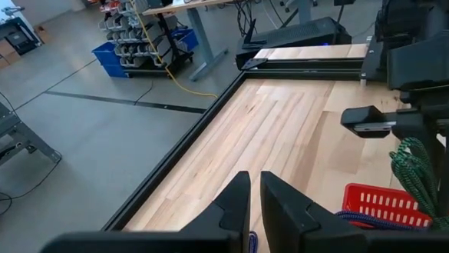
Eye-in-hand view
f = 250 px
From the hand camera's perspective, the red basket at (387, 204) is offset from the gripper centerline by 0.12m down.
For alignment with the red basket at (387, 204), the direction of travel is right.
